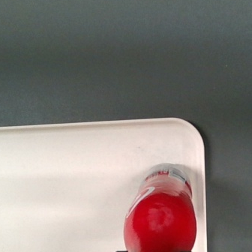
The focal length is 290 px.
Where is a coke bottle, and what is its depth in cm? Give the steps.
Pixel: (158, 224)
Endpoints: (126, 248), (191, 249)
Size in pixels = sqrt((191 - 126)^2 + (249 - 248)^2) = 65 px
Actual size ≈ 3.9 cm
Distance from the camera = focal length * actual size / size in pixels = 290 * 3.9 / 65 = 17.4 cm
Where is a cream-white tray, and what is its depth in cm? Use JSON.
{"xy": [28, 213], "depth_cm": 34.4}
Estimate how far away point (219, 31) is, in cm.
30.2
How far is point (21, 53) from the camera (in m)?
0.326
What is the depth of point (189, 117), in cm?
31.4
